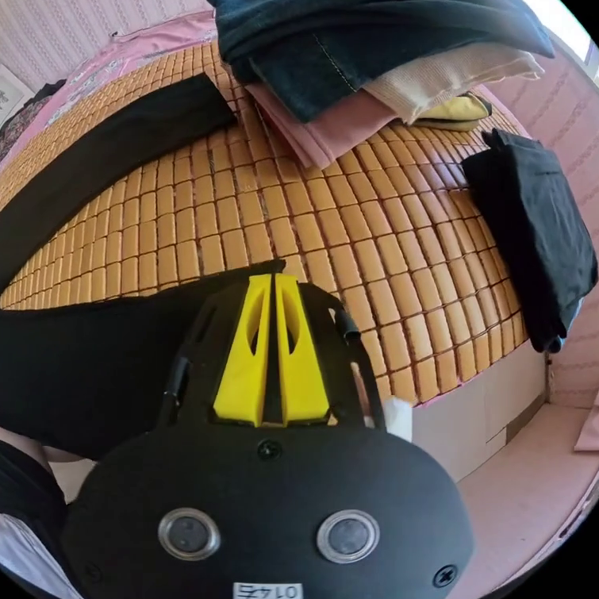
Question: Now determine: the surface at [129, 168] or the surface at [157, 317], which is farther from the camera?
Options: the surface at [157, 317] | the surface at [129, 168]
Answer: the surface at [129, 168]

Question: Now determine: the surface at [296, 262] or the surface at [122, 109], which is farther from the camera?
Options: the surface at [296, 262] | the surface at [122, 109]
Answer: the surface at [122, 109]

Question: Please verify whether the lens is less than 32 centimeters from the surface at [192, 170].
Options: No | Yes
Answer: Yes

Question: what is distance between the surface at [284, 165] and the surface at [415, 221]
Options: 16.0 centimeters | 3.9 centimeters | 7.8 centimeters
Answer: 16.0 centimeters

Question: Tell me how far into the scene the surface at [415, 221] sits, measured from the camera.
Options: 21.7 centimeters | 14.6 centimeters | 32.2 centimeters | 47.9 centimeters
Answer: 21.7 centimeters

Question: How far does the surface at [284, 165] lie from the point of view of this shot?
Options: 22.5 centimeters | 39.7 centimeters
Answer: 22.5 centimeters

